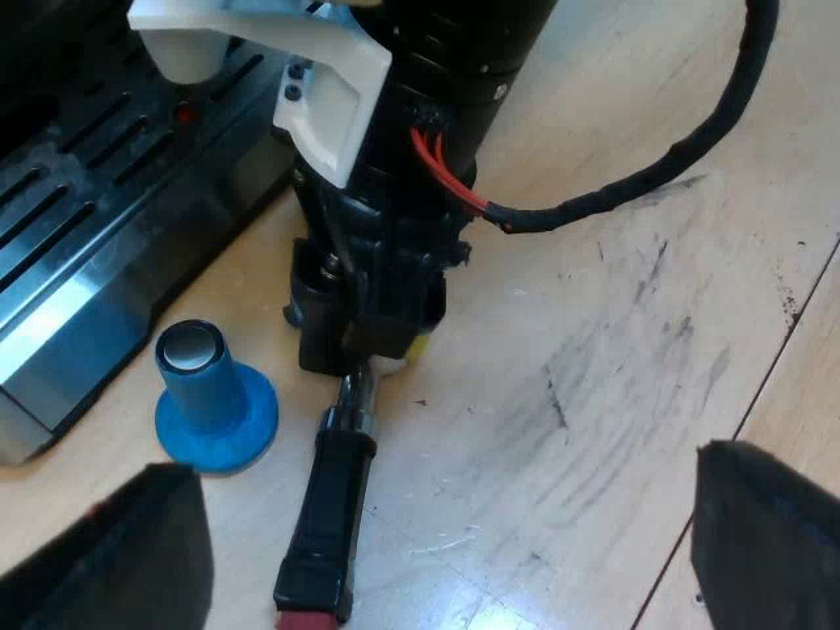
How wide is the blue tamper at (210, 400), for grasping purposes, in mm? About 48 millimetres.
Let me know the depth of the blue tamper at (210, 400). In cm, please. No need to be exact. About 30 centimetres.
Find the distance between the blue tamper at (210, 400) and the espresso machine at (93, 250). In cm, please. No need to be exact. About 8 centimetres.
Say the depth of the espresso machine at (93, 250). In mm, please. About 322 millimetres.
